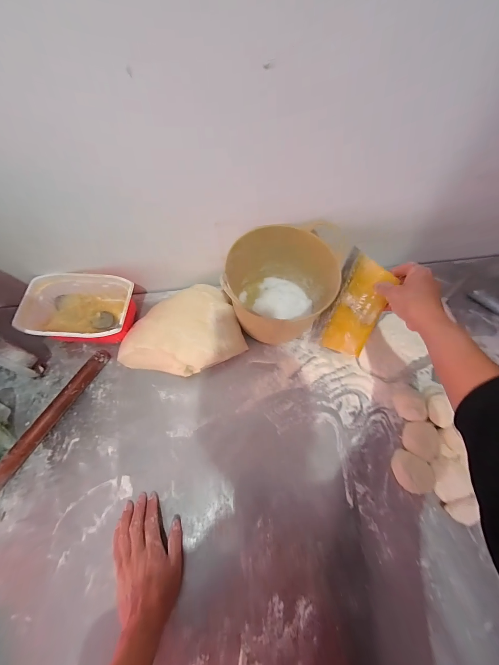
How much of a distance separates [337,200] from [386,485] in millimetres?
588

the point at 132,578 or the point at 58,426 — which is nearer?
the point at 132,578

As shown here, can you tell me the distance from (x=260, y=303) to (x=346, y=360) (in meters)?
0.223

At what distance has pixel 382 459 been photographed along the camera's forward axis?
474 mm

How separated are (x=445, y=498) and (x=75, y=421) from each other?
2.201ft

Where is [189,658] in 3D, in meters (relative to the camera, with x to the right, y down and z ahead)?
(-0.082, 0.448, 0.357)

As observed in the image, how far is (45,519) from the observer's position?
0.422 meters

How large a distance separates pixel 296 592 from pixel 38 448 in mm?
493

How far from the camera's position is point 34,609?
380mm

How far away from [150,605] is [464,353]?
517mm

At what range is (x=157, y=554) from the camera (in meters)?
0.381

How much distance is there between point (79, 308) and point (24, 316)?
9.4 cm

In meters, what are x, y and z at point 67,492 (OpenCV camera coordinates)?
(-0.307, 0.270, 0.439)

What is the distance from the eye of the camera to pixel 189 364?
0.491 m

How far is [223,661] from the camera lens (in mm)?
359

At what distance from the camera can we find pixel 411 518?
43.7cm

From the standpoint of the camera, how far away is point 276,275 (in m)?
0.618

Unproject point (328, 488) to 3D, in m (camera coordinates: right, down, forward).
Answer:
(0.137, 0.270, 0.449)

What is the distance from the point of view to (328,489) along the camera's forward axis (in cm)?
44.8

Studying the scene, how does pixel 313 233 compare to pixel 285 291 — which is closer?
pixel 313 233

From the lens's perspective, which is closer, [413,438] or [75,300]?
[413,438]
